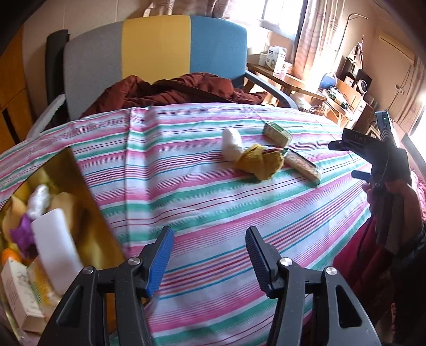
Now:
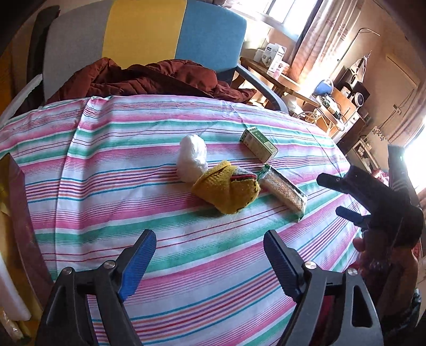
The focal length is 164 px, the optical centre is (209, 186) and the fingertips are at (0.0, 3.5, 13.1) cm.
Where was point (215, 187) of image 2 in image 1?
[252, 159]
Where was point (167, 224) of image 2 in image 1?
[222, 188]
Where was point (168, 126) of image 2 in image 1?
[206, 125]
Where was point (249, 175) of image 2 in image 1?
[274, 149]
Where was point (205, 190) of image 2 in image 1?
[245, 163]
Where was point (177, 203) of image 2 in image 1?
[227, 175]
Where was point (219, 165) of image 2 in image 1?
[252, 146]
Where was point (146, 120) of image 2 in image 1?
[187, 122]
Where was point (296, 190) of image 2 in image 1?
[311, 164]
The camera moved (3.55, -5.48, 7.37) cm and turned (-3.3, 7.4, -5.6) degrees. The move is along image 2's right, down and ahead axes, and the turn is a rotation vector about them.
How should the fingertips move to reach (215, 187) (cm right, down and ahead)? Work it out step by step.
Match in image 1: (252, 159)
Lens distortion: small
With the camera's turn undone = (252, 159) rotated by (3.3, -7.4, 5.6) degrees = (233, 153)
Parallax in y = 153 - 187 = -34 px
Pixels from centre = 153 - 186 = -33 px
Depth = (focal length × move down - pixels from centre × move ahead) / parallax = (164 × (-5.48) - (-33) × 7.37) / (-34) = (-898.72 - (-243.21)) / (-34) = -655.51 / (-34) = 19.3 cm
Right of the camera = (x - centre x) × depth / focal length = (215 - 209) × 19.3 / 164 = 0.7 cm
Down from the camera = (y - centre y) × depth / focal length = (187 - 186) × 19.3 / 164 = 0.1 cm
From the fingertips = (right, down, depth) - fingertips = (0.7, 0.1, 19.3) - (0.0, 3.5, 13.1) = (0.7, -3.4, 6.2) cm
Between the fingers? no
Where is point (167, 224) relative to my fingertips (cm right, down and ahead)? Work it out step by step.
Match in image 1: (222, 188)
Lens distortion: small
With the camera's turn undone = (222, 188) rotated by (3.3, -7.4, 5.6) degrees = (201, 179)
Parallax in y = 179 - 224 = -45 px
Pixels from centre = 179 - 186 = -7 px
Depth = (focal length × move down - pixels from centre × move ahead) / parallax = (164 × (-5.48) - (-7) × 7.37) / (-45) = (-898.72 - (-51.59)) / (-45) = -847.13 / (-45) = 18.8 cm
Right of the camera ≈ -5.0 cm
Down from the camera ≈ 4.6 cm
From the fingertips = (right, down, depth) - fingertips = (-5.0, 4.6, 18.8) - (0.0, 3.5, 13.1) = (-5.0, 1.1, 5.7) cm
Between the fingers? no
